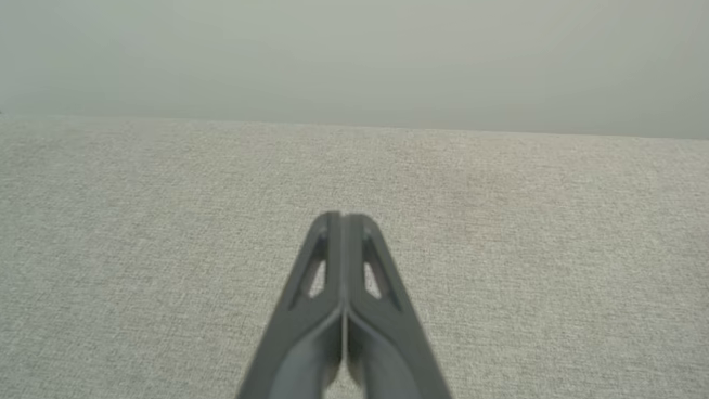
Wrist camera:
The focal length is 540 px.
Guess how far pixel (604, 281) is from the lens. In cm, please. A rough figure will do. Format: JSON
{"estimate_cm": 29}
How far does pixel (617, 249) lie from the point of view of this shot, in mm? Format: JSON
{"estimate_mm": 315}
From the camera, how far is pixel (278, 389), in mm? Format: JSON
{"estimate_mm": 68}
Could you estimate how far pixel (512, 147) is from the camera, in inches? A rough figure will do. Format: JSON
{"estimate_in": 17}
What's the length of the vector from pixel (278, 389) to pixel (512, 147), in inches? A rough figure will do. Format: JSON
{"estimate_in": 16}
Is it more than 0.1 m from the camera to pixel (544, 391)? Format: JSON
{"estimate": true}
